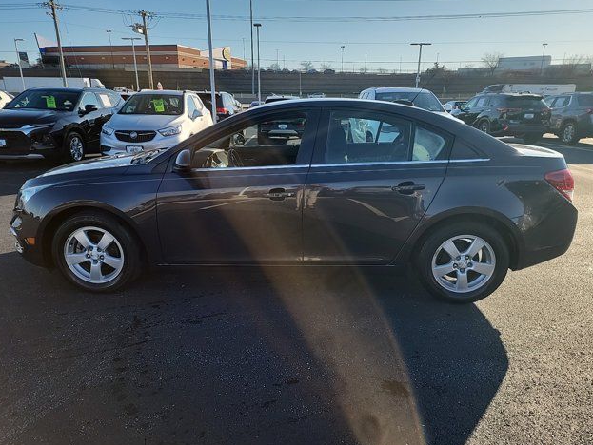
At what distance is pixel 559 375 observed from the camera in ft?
8.62

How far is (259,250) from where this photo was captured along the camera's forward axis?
342 cm

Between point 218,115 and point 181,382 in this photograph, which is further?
point 218,115

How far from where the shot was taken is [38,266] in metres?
3.90

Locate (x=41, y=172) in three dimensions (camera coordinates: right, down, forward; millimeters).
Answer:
(-5684, -1114, 9145)

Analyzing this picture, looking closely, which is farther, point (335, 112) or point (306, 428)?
point (335, 112)

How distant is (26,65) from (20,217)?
90.6m

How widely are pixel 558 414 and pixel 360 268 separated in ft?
5.42

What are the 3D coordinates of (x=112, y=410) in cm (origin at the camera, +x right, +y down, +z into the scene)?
(-102, 105, 229)

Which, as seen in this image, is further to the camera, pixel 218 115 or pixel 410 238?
pixel 218 115

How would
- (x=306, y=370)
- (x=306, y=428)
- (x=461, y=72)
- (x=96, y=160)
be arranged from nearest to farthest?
(x=306, y=428) < (x=306, y=370) < (x=96, y=160) < (x=461, y=72)

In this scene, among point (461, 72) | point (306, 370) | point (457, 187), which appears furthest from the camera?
point (461, 72)

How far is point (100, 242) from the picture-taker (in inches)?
139

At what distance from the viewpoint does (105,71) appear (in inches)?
2824

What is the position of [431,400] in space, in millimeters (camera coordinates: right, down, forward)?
(788, 1040, 2392)

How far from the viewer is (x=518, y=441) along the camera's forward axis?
2.10 metres

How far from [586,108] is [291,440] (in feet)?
54.0

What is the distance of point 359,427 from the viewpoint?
86.0 inches

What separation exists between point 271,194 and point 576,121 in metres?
15.3

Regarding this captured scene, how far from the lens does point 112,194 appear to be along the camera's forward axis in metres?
3.35

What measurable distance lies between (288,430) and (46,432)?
4.12 feet

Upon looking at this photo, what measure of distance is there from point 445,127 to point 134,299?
2.99 m

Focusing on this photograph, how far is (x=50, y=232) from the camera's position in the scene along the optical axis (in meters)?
3.56
